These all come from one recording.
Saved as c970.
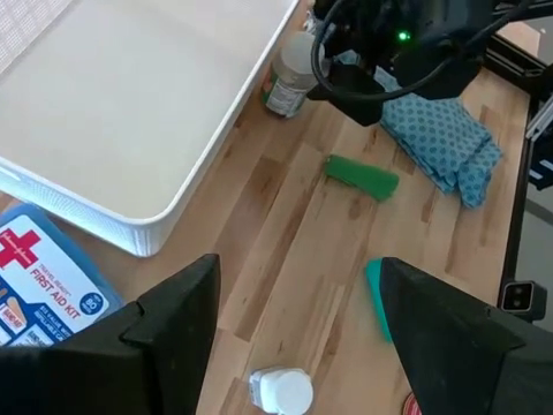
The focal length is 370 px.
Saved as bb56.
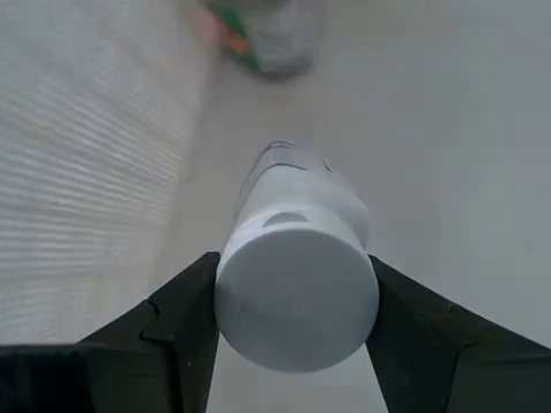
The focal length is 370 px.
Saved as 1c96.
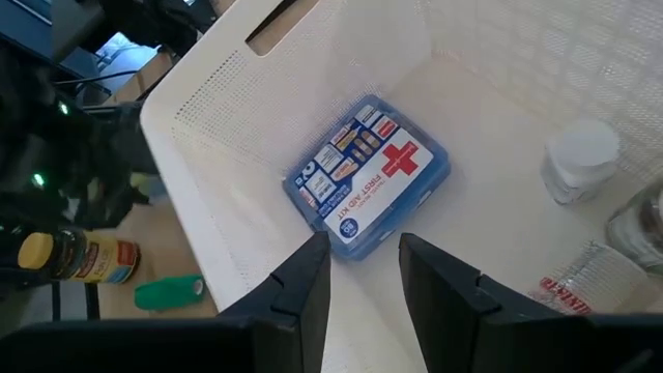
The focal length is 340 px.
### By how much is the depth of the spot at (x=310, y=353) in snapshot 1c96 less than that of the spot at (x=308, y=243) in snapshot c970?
42.1 cm.

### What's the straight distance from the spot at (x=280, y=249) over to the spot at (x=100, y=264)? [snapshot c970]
21.1 cm.

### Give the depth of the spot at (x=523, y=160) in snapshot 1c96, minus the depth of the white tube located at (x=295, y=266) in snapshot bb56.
25.4 cm.

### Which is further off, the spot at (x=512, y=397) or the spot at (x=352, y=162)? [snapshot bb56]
The spot at (x=352, y=162).

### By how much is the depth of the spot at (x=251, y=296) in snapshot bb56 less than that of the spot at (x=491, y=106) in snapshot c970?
60.5 cm.

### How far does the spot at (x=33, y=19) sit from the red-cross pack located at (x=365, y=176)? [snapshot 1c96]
325.9 cm.

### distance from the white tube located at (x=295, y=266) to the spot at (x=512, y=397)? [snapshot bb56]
4.3 cm.

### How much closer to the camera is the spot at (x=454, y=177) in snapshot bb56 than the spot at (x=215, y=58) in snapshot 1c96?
5.4 cm.

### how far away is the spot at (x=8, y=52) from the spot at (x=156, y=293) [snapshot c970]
50.0 cm.

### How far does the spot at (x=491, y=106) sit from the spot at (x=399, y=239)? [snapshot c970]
35.5 cm.

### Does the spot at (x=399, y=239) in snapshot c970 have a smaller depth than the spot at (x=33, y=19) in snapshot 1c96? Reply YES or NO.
YES.

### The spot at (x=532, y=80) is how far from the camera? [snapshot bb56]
22.5 cm.

